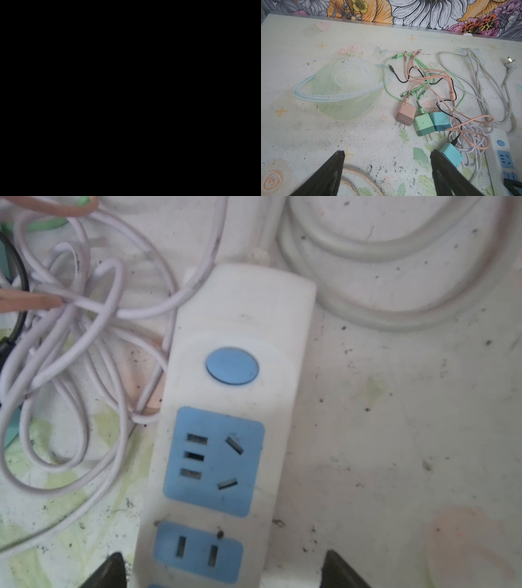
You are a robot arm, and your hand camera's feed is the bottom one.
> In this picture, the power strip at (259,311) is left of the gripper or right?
right
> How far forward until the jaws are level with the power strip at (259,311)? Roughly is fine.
4 centimeters
